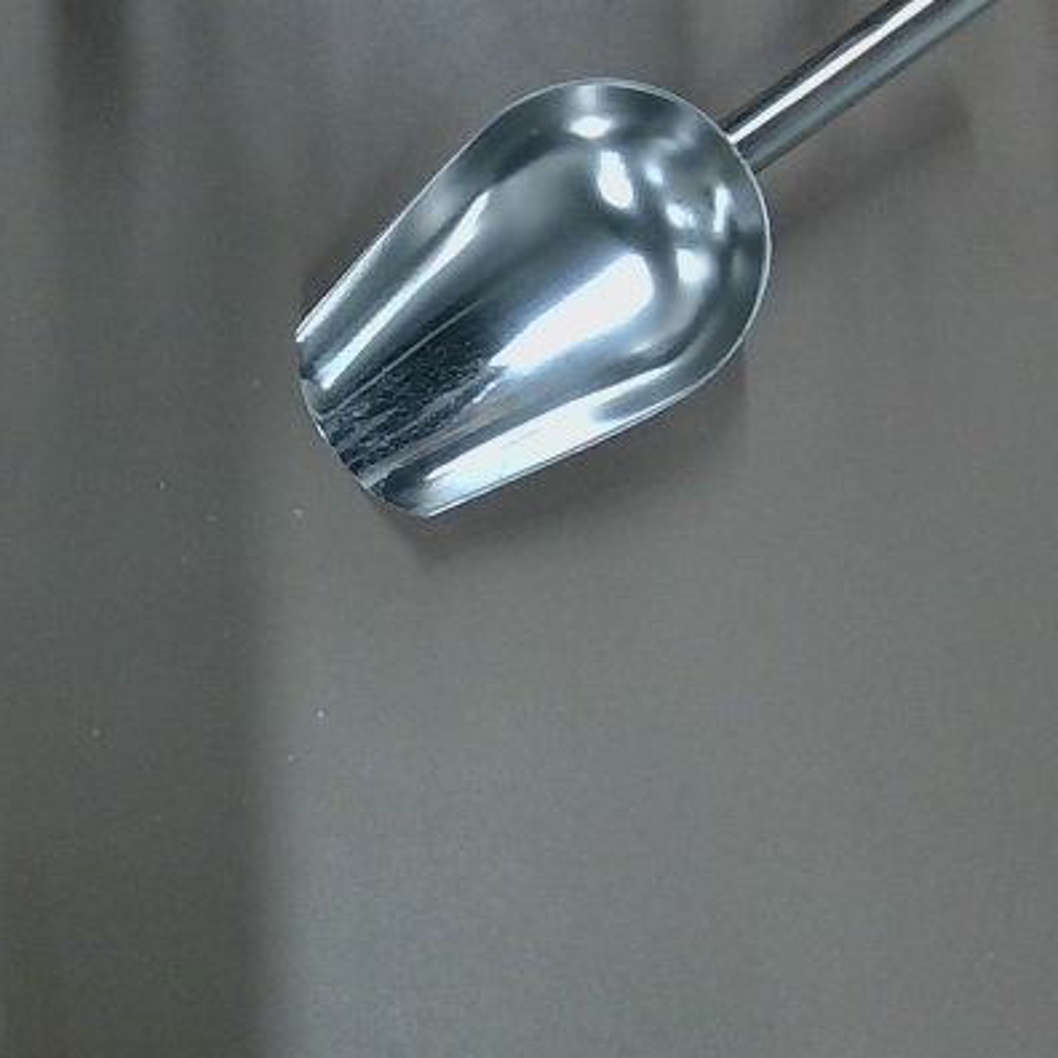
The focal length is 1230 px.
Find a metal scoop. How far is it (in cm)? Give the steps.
Position in the image: (573, 273)
Endpoints: (563, 86), (765, 288)
Apparent size = sqrt((765 - 563)^2 + (288 - 86)^2) = 286 px
Physical size ≈ 8.2 cm
Distance = focal length * physical size / apparent size = 1230 * 8.2 / 286 = 35.3 cm
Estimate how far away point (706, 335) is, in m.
0.358
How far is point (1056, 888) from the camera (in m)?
0.379
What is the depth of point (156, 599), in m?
0.390
